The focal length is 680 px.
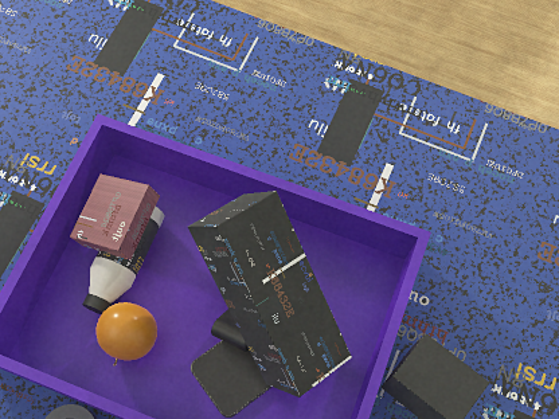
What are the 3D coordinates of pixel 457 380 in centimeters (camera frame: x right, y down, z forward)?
(17.8, 17.2, 67.9)

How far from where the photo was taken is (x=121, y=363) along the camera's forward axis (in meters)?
0.75

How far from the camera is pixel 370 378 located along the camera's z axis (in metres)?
0.68

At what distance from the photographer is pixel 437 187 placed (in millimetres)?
845

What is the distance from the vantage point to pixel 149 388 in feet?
2.41

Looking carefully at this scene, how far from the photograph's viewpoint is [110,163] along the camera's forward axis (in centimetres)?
84.4

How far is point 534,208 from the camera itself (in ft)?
2.75

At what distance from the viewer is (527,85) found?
1.64 metres

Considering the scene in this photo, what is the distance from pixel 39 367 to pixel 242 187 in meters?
0.31

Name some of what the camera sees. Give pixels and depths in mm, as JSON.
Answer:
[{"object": "box", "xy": [272, 292], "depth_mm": 646}]

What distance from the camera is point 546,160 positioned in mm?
864

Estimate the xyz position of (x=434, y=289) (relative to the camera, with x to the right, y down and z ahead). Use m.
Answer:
(0.180, 0.093, 0.793)

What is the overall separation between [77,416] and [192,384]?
5.00 inches

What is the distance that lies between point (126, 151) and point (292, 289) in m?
0.30

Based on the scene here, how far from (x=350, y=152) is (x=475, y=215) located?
170 mm
